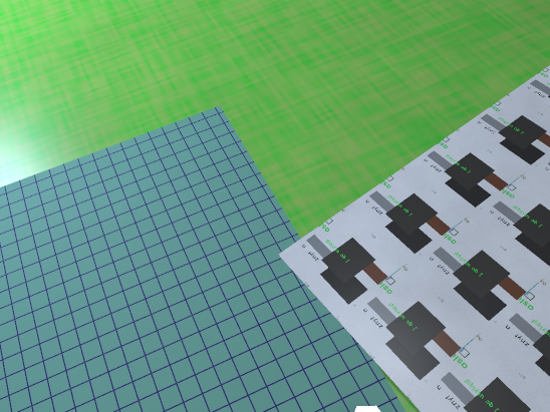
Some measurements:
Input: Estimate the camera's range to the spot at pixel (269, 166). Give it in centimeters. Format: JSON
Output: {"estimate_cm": 33.7}
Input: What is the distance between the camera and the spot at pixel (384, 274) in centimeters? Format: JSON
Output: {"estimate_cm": 29.0}
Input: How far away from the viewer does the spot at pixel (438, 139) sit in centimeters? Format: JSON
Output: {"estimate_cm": 34.9}
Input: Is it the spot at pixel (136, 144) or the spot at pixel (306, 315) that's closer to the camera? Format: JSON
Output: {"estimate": "spot at pixel (306, 315)"}
